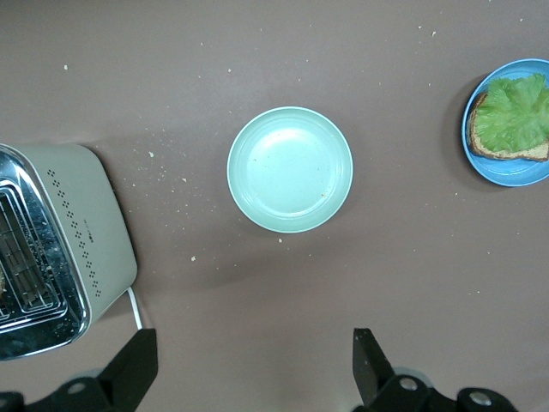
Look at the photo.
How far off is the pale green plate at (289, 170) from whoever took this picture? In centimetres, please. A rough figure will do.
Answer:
Roughly 54 cm.
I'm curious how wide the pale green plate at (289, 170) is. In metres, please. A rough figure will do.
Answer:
Somewhere near 0.20 m.
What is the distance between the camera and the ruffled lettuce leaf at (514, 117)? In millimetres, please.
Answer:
The ruffled lettuce leaf at (514, 117) sits about 515 mm away.
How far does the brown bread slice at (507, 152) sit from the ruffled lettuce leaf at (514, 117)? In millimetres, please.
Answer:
Around 55 mm.
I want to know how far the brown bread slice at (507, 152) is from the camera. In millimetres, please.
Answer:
The brown bread slice at (507, 152) sits about 532 mm away.
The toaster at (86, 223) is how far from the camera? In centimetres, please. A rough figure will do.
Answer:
Close to 42 cm.
